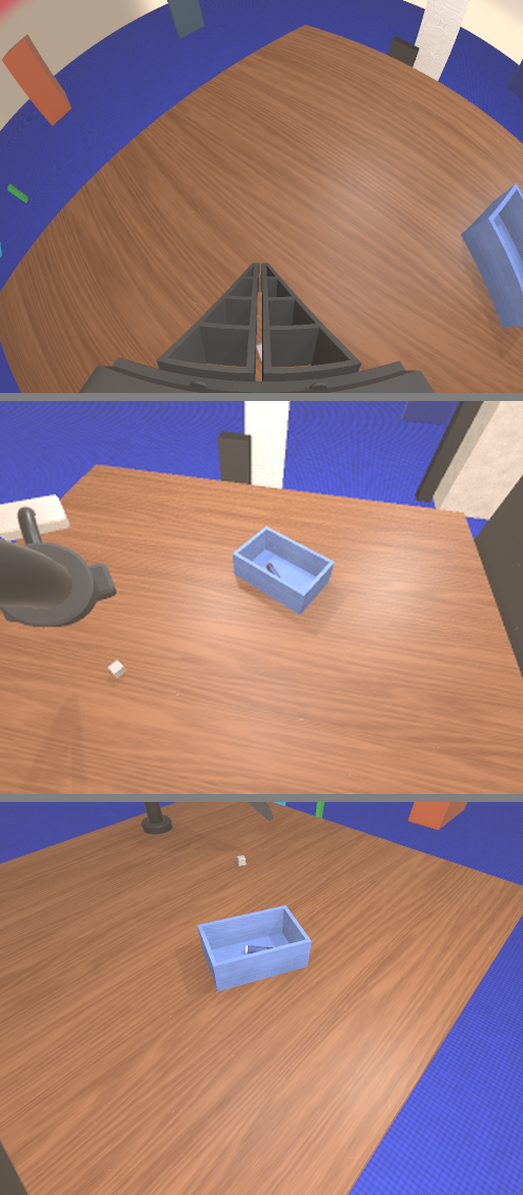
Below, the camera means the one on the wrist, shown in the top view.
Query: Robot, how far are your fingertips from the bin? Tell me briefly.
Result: The gap between the jaw tips and the bin is about 29.2 cm.
